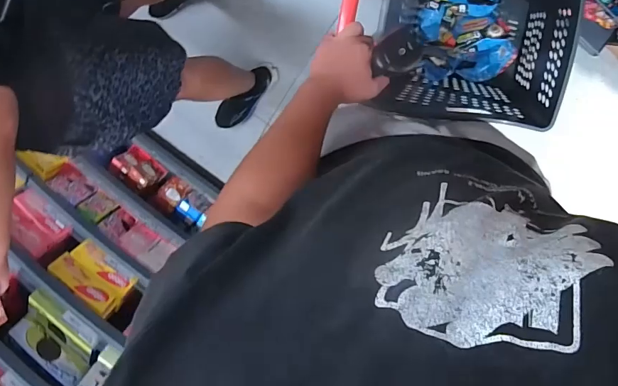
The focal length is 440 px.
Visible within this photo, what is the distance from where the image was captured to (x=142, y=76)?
84.7 centimetres

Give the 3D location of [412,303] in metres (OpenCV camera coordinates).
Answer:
(0.057, 0.062, 0.234)

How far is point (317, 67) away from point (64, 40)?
17.17 inches

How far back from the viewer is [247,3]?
1413 mm

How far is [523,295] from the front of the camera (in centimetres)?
22.8

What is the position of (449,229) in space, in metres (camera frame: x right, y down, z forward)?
(0.097, 0.026, 0.292)

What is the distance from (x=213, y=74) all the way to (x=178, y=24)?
478 millimetres

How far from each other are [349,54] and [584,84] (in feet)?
4.576

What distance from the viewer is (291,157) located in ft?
1.556

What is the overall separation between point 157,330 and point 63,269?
967mm

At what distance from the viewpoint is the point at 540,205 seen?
39.3 cm

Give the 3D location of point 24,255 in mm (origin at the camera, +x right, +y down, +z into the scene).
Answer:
(-727, 149, 922)

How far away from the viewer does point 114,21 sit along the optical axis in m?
0.750

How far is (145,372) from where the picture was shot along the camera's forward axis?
0.221 m

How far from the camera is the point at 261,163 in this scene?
18.46 inches

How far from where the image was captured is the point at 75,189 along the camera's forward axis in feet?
4.297
